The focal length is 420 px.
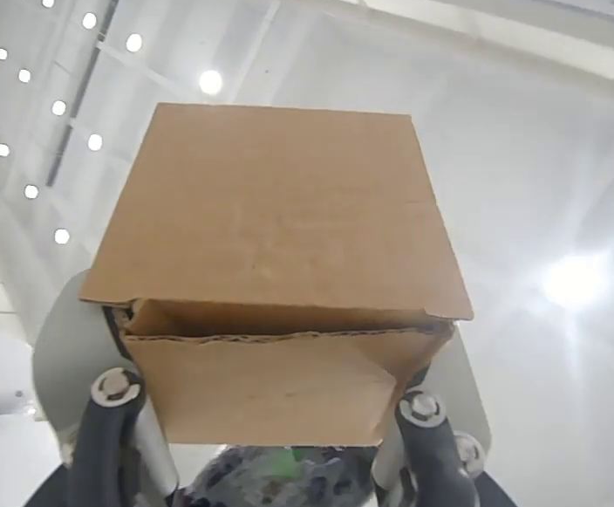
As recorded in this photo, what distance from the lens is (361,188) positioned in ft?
0.365

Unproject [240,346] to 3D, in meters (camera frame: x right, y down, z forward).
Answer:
(-0.014, 0.019, 0.084)

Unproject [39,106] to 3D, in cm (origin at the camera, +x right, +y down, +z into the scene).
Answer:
(-432.8, -241.5, 659.6)

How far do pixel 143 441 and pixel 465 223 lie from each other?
4861 millimetres

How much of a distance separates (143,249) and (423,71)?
558.3 centimetres

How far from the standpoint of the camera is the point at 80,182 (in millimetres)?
6489

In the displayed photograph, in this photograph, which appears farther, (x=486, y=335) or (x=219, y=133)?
(x=486, y=335)

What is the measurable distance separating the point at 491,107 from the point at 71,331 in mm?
5173

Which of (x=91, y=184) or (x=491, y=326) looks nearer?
(x=491, y=326)

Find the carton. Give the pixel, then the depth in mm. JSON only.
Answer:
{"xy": [273, 229], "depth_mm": 98}

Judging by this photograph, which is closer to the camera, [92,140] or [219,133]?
[219,133]

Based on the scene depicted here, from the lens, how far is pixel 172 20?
6.308 metres

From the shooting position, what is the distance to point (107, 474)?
0.217 feet

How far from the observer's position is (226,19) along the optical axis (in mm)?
6101

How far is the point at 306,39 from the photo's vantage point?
578.1 centimetres

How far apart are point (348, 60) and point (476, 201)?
258.2 cm

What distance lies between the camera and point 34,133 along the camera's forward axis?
6654 millimetres

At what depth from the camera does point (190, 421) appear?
11.0 centimetres
